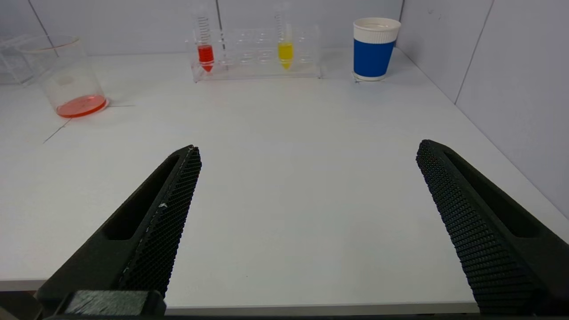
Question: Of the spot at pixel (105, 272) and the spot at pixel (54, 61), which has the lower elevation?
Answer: spot at pixel (54, 61)

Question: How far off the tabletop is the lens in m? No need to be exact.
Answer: 0.21

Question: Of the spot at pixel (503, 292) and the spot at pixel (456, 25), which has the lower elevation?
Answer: spot at pixel (456, 25)

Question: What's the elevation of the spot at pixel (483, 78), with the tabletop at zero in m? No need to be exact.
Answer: 0.06

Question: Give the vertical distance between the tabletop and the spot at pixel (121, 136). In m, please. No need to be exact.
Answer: 0.00

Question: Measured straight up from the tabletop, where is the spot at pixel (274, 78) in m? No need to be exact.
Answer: 0.00

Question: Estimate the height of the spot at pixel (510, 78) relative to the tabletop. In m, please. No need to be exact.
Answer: 0.08

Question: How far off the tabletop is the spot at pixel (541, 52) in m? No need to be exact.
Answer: 0.11

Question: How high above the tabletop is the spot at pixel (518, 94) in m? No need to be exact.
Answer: 0.07

